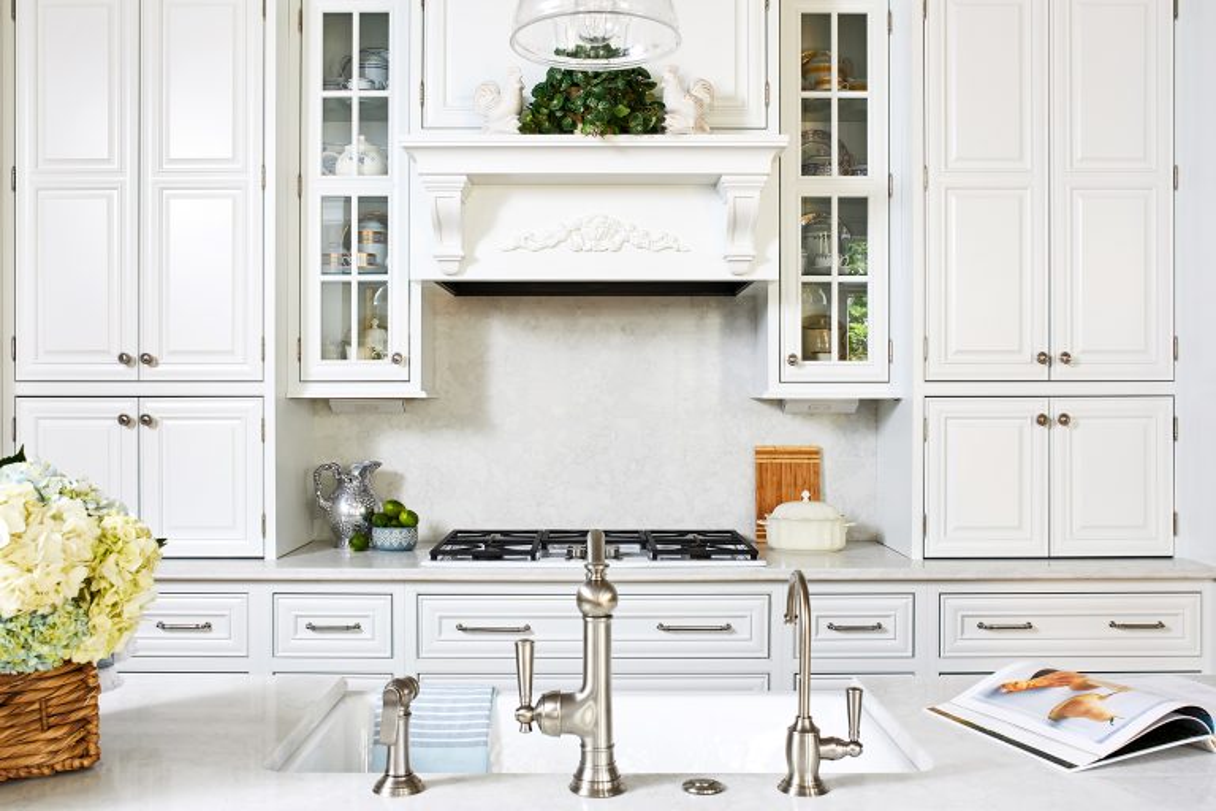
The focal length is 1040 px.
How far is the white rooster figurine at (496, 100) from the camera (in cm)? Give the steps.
Opposite edges: (510, 67), (510, 133)
True span ≈ 18.5 cm
Span in pixels = 133 - 67 = 66 px
Depth = focal length × true span / span in pixels = 1040 × 18.5 / 66 = 291.5 cm
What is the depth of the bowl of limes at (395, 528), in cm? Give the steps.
Opposite edges: (394, 499), (394, 551)
True span ≈ 15.8 cm
Span in pixels = 551 - 499 = 52 px
Depth = focal length × true span / span in pixels = 1040 × 15.8 / 52 = 316.0 cm
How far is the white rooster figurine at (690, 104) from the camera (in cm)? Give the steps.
Opposite edges: (673, 65), (673, 134)
True span ≈ 19.3 cm
Span in pixels = 134 - 65 = 69 px
Depth = focal length × true span / span in pixels = 1040 × 19.3 / 69 = 290.9 cm
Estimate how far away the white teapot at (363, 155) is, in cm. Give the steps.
Opposite edges: (335, 163), (386, 163)
True span ≈ 15.3 cm
Span in pixels = 386 - 335 = 51 px
Depth = focal length × true span / span in pixels = 1040 × 15.3 / 51 = 312.0 cm
